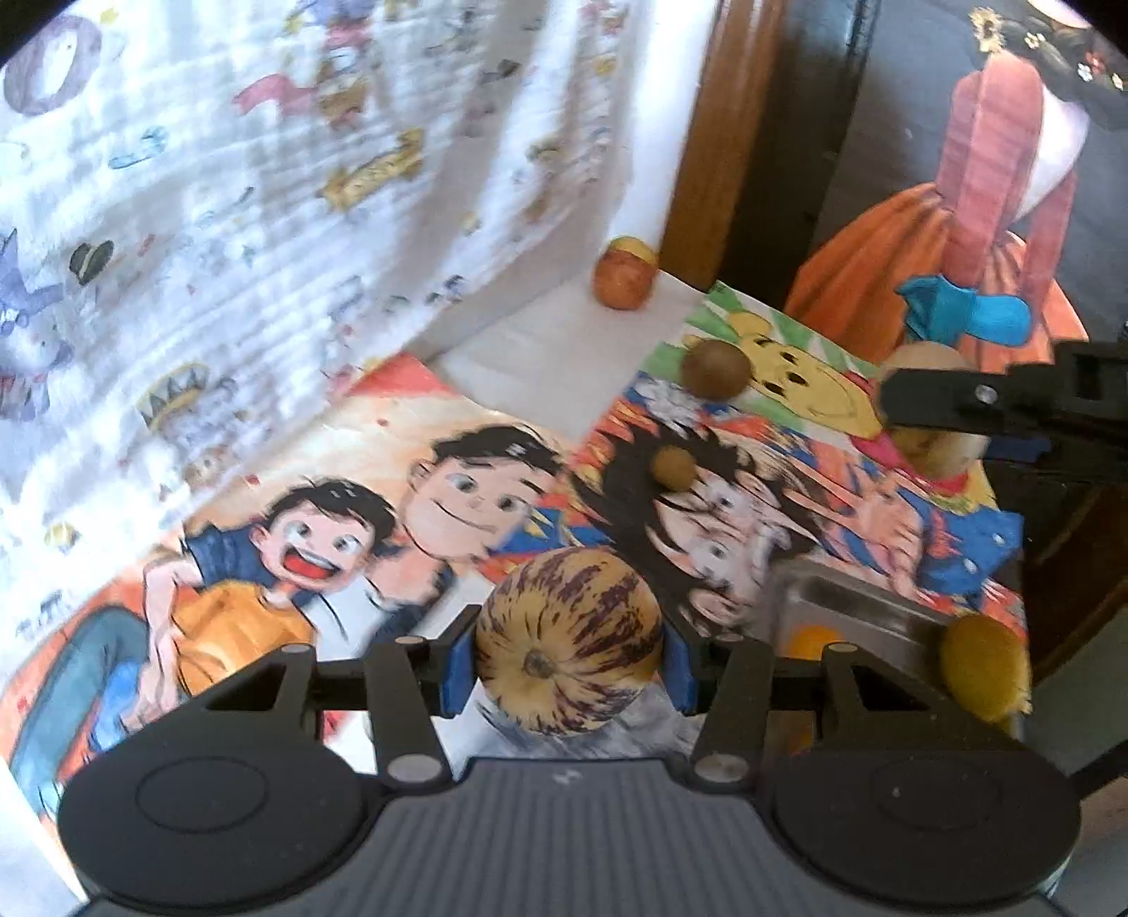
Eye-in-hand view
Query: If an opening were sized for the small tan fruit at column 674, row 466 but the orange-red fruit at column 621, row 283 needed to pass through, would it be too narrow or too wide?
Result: too narrow
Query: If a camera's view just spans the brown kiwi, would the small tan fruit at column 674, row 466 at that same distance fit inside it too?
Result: yes
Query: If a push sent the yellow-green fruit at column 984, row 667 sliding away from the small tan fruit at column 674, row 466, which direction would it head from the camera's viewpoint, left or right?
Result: right
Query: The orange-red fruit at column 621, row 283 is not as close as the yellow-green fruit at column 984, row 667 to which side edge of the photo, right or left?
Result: right
